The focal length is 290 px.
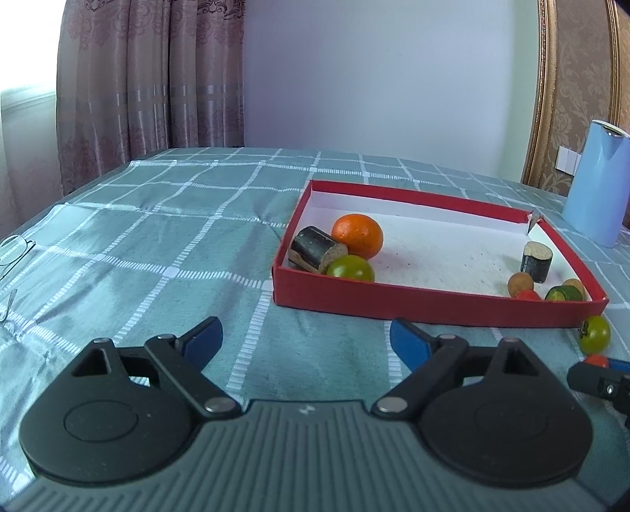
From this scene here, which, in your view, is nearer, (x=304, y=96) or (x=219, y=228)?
(x=219, y=228)

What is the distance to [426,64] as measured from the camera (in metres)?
0.86

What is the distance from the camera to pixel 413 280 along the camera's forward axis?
23.3 cm

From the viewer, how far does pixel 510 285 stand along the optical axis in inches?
8.01

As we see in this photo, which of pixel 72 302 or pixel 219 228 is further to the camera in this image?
pixel 219 228

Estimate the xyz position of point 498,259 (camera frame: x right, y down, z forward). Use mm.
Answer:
(208, 10, 268)

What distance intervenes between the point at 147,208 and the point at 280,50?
1.04 m

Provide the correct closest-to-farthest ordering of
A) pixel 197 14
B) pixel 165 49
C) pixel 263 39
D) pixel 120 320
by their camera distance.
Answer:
pixel 120 320 → pixel 165 49 → pixel 197 14 → pixel 263 39

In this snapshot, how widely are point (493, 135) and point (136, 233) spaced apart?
115.2 centimetres

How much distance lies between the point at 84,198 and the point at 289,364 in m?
0.43

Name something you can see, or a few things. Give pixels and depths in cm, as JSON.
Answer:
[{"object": "green tomato", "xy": [349, 268], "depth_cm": 19.5}, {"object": "tray", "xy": [425, 305], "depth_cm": 17.9}, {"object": "checked green tablecloth", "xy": [158, 243], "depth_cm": 26.2}]

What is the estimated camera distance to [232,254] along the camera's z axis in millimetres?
253

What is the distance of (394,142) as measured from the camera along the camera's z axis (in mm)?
1057

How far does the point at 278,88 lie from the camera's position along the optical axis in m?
1.11

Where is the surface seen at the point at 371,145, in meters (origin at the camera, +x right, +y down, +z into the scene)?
(0.257, -0.415, 1.095)

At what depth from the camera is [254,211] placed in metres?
0.33

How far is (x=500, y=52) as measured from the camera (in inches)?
28.06

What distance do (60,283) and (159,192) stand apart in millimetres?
218
